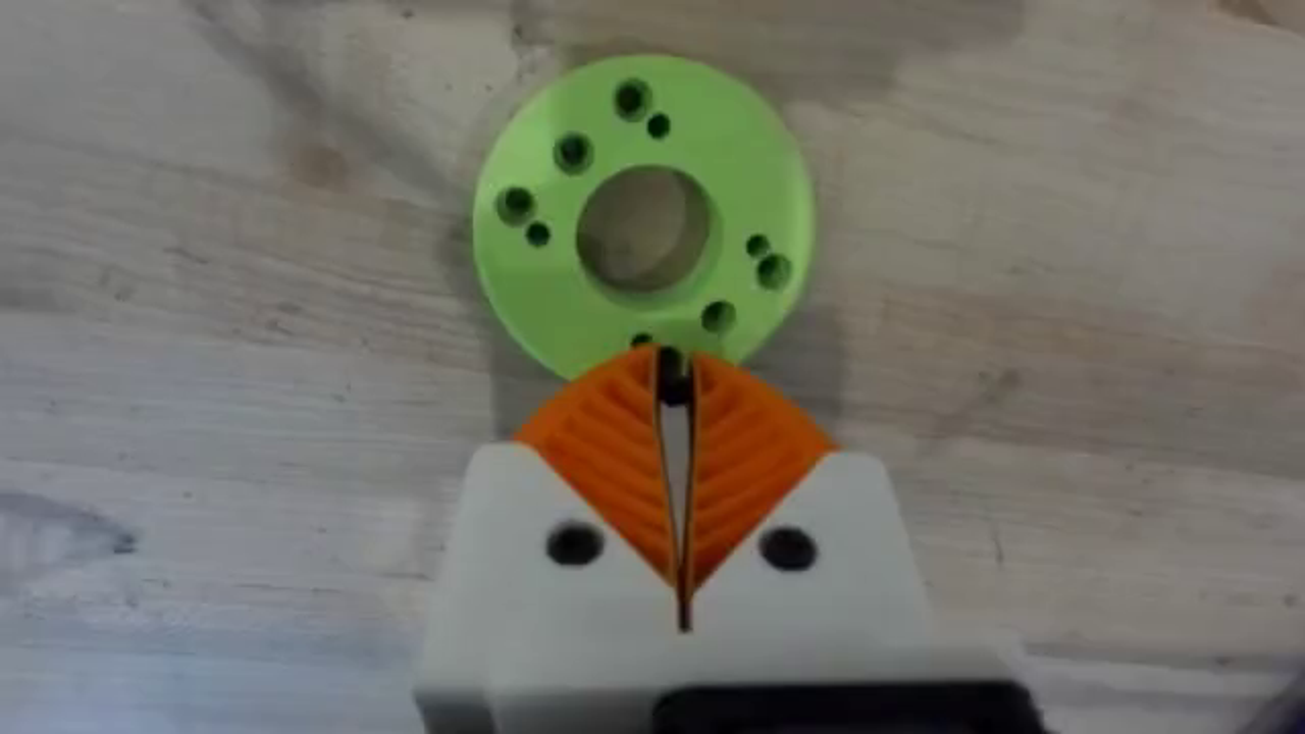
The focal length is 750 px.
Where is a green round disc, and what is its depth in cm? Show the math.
Position in the image: (641, 111)
Edges: (474, 227), (813, 197)
Size in the image = sqrt((813 - 474)**2 + (227 - 197)**2) = 340 px
Physical size ~ 9.2 cm
Depth = focal length * physical size / size in the image = 750 * 9.2 / 340 = 20.3 cm
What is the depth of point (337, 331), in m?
0.21
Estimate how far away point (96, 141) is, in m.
0.18
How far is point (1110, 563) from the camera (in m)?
0.28
